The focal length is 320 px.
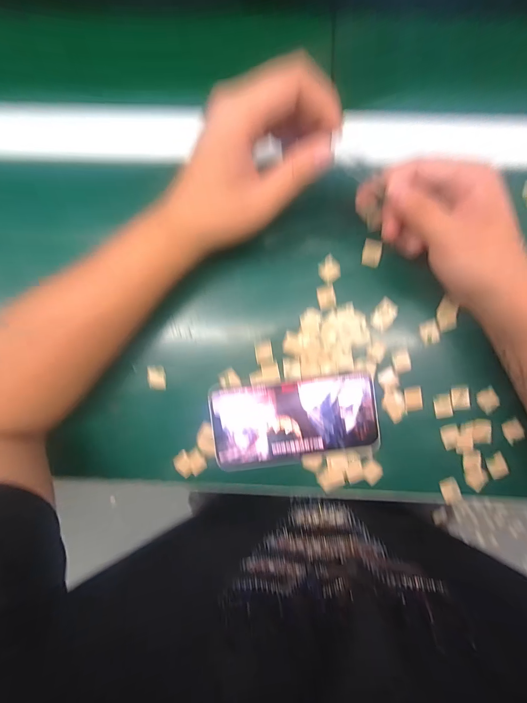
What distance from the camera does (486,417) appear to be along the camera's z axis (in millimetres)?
286

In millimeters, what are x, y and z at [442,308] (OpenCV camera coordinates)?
(161, -39, 288)

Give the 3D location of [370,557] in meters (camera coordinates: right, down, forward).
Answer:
(0.089, 0.172, 0.268)

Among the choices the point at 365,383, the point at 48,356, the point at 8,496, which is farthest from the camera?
the point at 365,383

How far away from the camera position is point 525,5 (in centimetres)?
32.3

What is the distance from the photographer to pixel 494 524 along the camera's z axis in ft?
3.342

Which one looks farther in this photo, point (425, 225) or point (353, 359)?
point (353, 359)

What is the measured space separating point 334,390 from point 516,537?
117.2 centimetres

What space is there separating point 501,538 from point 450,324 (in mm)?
1110

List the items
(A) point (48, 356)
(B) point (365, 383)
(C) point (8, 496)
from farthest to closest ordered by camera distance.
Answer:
1. (B) point (365, 383)
2. (A) point (48, 356)
3. (C) point (8, 496)

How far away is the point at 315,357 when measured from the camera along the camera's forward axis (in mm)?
289

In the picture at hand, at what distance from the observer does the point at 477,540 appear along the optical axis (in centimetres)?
102.1

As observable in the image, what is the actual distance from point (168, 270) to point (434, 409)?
10.08 inches

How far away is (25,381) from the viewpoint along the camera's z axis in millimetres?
226

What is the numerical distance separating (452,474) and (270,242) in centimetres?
30.0

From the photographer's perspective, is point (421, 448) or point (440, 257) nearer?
point (440, 257)

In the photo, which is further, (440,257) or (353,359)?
(353,359)

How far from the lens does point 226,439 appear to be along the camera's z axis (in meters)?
0.284

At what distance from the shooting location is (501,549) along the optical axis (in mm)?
1007

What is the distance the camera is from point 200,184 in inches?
8.21

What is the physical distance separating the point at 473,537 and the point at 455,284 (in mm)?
1151

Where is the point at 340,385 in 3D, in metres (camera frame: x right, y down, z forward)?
(0.067, 0.030, 0.282)

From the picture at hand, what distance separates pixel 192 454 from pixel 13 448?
0.439 ft
